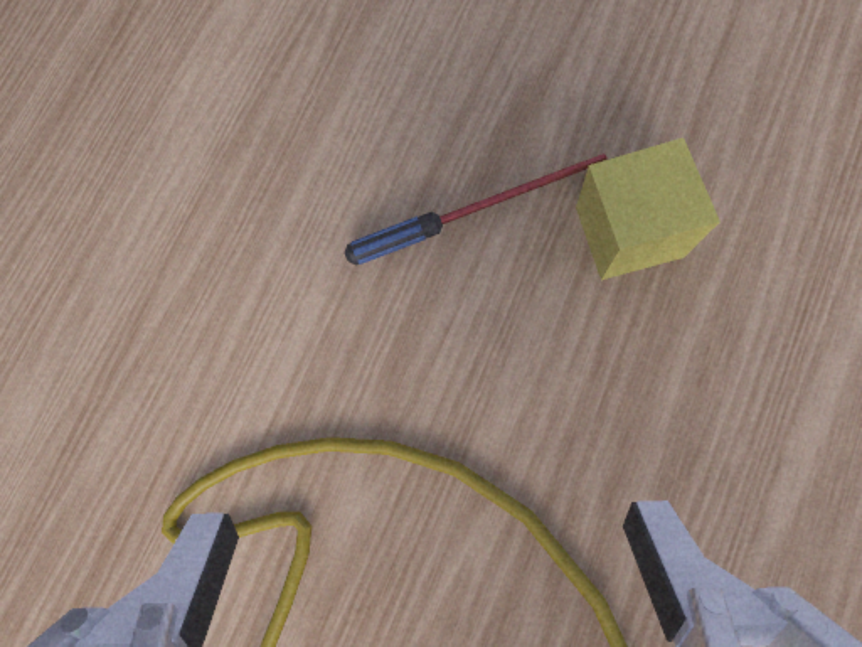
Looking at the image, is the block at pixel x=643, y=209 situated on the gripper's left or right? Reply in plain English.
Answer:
The block at pixel x=643, y=209 is positioned to the gripper's right.
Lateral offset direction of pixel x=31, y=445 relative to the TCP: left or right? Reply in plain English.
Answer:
To reach pixel x=31, y=445, the hand has to go left.
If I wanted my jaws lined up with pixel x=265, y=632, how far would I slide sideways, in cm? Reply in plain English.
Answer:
The lateral offset of pixel x=265, y=632 from the gripper fingertips is 7.1 cm left.
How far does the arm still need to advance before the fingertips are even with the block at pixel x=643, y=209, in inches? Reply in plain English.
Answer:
Depth-wise, along the approach, the block at pixel x=643, y=209 lies in front of the fingers by 3.9 in.
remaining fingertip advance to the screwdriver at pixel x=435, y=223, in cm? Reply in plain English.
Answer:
The screwdriver at pixel x=435, y=223 lies ahead of the gripper tips, along the gripper axis, by 13.8 cm.
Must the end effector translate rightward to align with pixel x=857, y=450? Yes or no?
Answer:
yes
